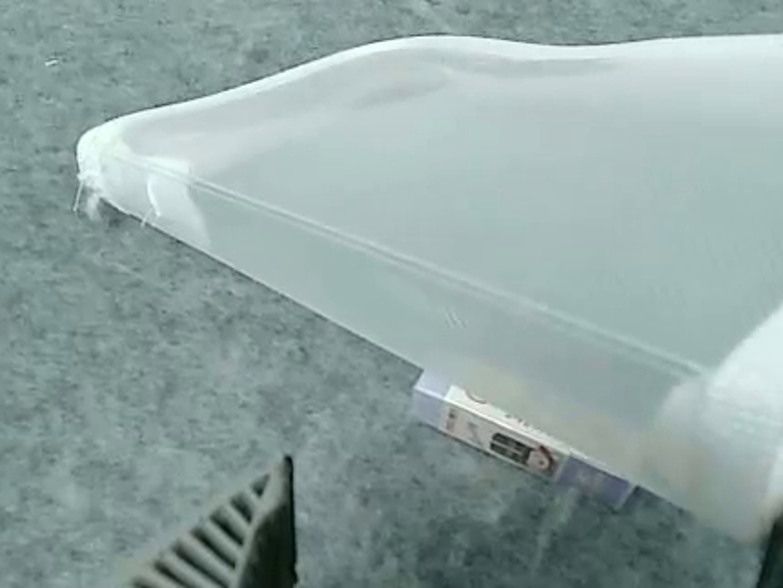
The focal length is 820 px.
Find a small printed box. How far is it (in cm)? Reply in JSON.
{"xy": [443, 406], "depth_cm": 19.6}
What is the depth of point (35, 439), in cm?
20.5
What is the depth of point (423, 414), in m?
0.200
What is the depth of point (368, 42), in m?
0.312
